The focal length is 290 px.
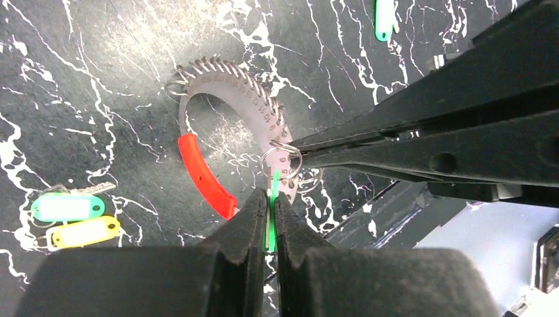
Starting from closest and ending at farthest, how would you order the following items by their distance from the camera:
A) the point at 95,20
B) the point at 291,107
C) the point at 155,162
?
the point at 95,20 < the point at 155,162 < the point at 291,107

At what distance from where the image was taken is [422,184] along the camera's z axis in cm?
41.2

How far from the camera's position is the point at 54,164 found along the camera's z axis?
0.222m

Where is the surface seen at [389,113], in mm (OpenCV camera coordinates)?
(48, -20, 120)

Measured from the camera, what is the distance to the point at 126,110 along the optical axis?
0.234 metres

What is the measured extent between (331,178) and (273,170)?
0.633 feet

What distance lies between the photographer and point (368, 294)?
0.100ft

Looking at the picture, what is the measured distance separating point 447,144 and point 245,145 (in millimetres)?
202

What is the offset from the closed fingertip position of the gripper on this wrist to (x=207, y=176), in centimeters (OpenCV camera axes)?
(-4.7, -0.6, 6.4)

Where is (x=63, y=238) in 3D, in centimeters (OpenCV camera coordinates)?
(-17.4, 6.4, 23.3)

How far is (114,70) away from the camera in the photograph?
0.223 metres

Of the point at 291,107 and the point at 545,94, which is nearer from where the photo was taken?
the point at 545,94

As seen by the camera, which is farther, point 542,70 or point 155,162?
point 155,162

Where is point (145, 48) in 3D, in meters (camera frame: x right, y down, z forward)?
(-0.104, -0.091, 0.228)

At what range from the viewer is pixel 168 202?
10.47 inches

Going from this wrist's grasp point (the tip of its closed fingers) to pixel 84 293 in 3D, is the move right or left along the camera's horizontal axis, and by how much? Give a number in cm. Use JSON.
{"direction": "left", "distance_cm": 1.8}

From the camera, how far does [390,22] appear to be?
12.35 inches

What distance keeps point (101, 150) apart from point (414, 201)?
39.6cm

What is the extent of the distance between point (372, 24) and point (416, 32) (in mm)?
69

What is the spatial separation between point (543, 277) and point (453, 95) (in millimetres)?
824

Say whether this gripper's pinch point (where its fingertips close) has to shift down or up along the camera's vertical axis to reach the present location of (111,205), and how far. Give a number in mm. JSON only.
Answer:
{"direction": "down", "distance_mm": 21}

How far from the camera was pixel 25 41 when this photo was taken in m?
0.198

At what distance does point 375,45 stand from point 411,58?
6.0cm

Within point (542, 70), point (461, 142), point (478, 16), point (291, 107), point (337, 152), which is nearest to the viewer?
point (542, 70)

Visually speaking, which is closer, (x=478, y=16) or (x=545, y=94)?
(x=545, y=94)

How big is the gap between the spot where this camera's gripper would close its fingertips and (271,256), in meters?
0.204

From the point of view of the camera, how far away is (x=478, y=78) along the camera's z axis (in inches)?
3.64
